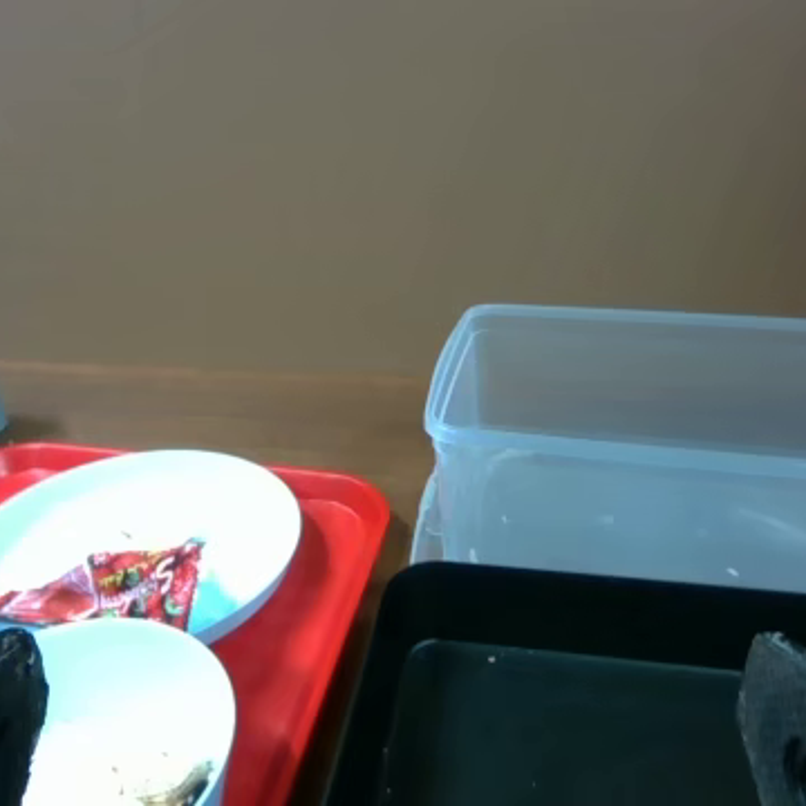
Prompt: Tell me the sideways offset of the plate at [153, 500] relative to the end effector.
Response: Left by 15.3 centimetres

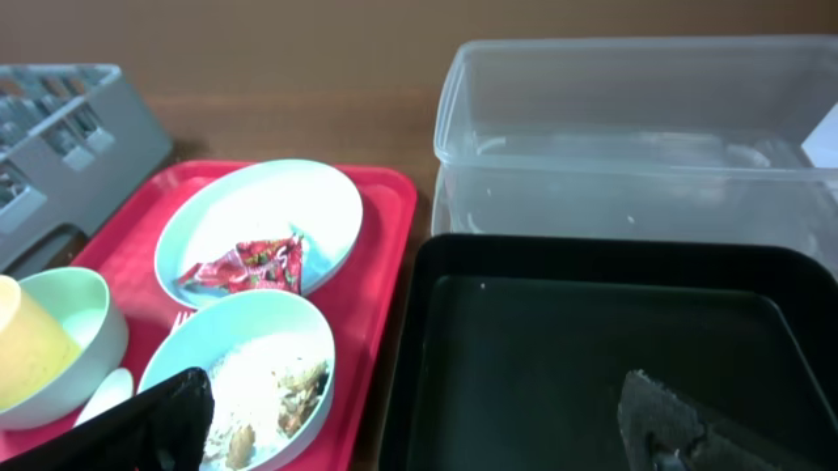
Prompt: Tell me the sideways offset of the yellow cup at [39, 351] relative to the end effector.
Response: Left by 23.5 centimetres

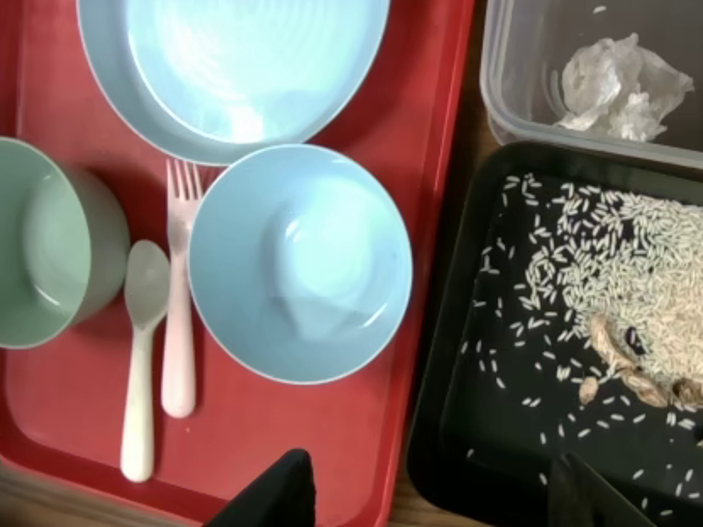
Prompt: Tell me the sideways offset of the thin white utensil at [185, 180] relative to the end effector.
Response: Left by 14.6 centimetres

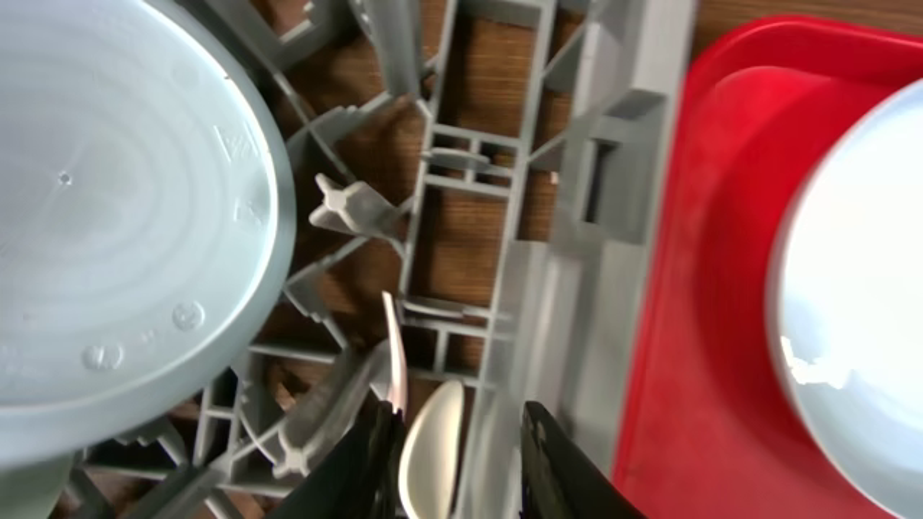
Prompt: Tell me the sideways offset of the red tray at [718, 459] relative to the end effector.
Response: Right by 10.9 centimetres

